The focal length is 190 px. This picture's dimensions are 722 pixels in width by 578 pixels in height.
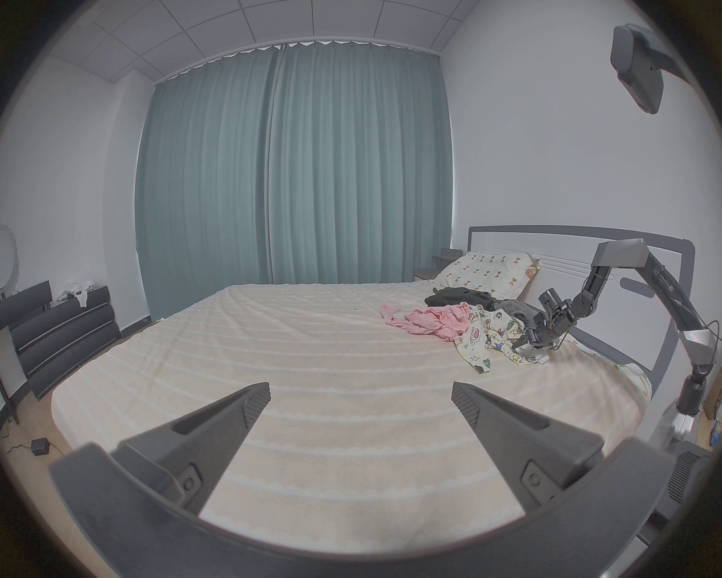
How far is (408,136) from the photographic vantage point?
4.899 ft

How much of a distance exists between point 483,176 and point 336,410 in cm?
168.3

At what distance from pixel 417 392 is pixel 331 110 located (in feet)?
6.701

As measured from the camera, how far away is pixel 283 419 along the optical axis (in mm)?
334

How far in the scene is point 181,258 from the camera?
1.475m

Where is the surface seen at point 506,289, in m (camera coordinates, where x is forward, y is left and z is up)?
(0.834, -0.733, -0.007)

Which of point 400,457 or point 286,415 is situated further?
point 286,415

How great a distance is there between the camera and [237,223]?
1.466m

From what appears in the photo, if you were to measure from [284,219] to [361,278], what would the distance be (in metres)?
0.837

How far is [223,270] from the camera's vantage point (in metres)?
1.541

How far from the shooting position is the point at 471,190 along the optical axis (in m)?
1.371

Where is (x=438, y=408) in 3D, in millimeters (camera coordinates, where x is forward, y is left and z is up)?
(359, -167, -257)

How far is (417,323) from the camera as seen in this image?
0.689 m

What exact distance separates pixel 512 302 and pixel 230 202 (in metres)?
2.063

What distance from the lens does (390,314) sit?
0.849 meters

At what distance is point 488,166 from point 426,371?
148.5cm

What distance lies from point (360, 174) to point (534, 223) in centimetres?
134.0

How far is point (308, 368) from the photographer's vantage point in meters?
0.504

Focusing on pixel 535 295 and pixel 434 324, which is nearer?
pixel 434 324

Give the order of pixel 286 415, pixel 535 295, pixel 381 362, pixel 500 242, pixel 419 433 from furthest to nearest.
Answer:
pixel 500 242 → pixel 535 295 → pixel 381 362 → pixel 286 415 → pixel 419 433

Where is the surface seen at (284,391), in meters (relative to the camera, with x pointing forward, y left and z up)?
(0.411, 0.177, -0.244)

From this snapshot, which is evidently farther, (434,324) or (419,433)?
(434,324)

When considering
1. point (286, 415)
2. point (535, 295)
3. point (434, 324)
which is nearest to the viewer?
point (286, 415)
